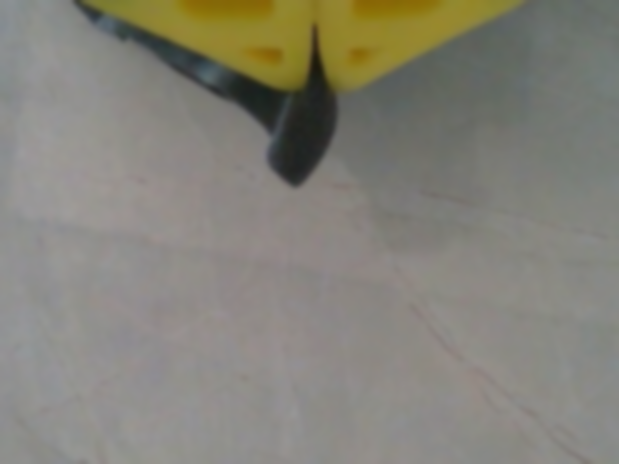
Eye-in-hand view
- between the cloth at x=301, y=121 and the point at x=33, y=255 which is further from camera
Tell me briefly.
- the point at x=33, y=255
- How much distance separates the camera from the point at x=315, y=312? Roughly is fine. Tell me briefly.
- The camera is 17 centimetres from the point at x=315, y=312.
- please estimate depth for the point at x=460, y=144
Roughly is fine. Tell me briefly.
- 16 centimetres or so.
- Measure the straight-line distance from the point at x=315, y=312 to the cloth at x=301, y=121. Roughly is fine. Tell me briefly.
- Roughly 8 centimetres.
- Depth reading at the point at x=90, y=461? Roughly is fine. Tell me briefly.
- 18 centimetres.
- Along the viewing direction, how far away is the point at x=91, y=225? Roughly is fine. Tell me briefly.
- Roughly 18 centimetres.
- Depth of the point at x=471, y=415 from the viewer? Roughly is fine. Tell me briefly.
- Approximately 16 centimetres.
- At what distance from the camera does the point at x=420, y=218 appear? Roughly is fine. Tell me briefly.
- It's about 16 centimetres away.
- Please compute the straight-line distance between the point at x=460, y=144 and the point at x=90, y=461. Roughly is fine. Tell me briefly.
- Around 14 centimetres, point to point.
